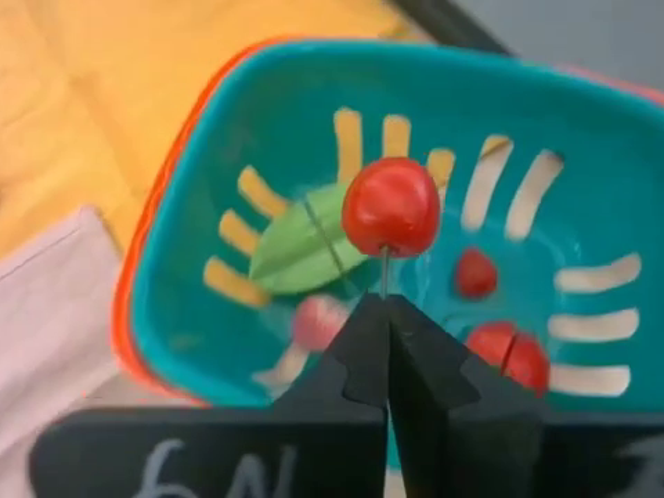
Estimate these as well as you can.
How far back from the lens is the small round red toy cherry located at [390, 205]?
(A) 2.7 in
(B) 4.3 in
(B) 4.3 in
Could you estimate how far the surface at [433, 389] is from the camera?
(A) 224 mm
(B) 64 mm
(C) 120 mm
(B) 64 mm
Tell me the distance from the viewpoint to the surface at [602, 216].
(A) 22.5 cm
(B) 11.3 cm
(A) 22.5 cm
